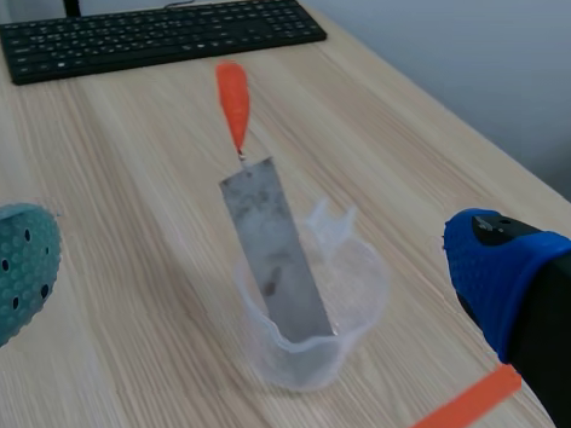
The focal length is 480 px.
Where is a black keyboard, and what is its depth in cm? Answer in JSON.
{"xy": [162, 35], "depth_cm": 61.3}
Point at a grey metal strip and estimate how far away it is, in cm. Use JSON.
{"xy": [271, 247], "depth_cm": 29.7}
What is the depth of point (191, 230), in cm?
41.4
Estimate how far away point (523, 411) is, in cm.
33.7
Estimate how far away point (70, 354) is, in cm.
32.4
